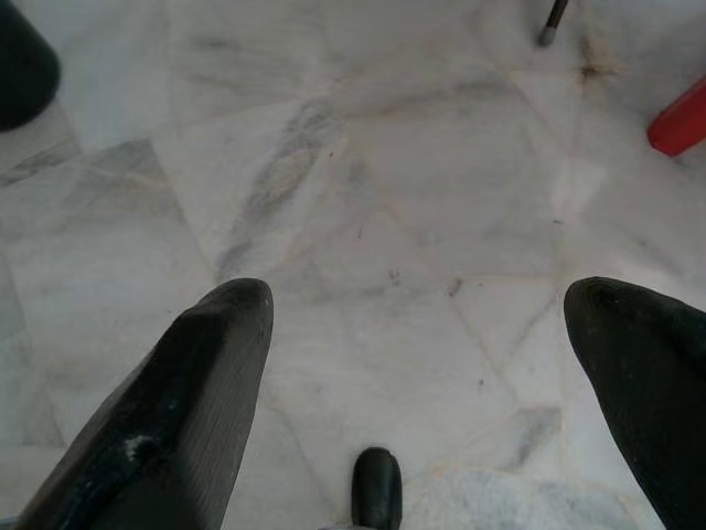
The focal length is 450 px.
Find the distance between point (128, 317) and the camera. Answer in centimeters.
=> about 79.2 cm
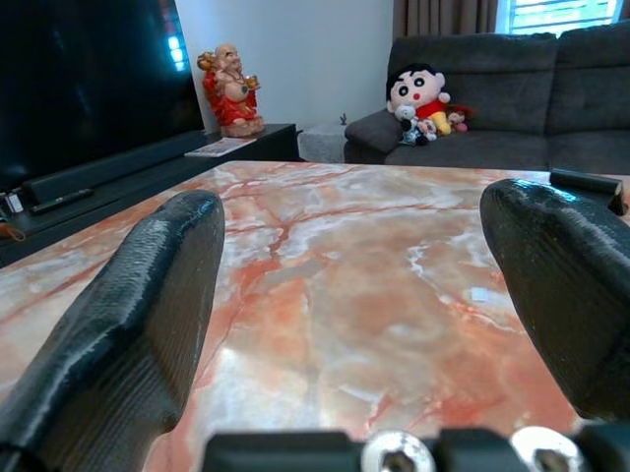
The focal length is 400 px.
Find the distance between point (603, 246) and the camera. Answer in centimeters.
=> about 6.3 cm
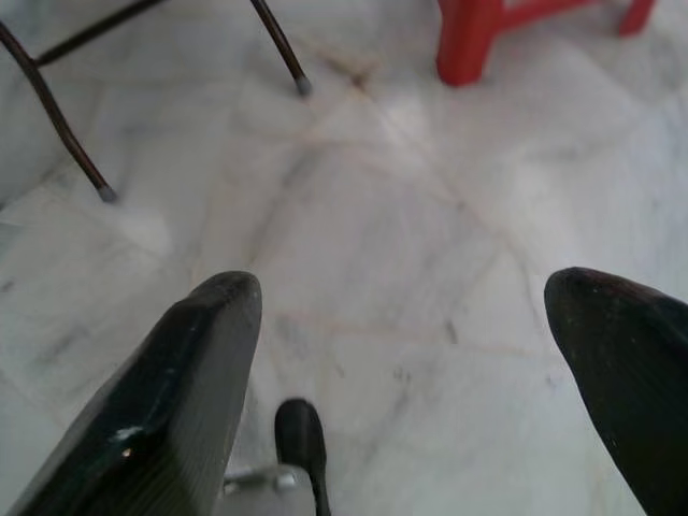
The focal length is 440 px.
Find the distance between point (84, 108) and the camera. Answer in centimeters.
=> about 84.9 cm
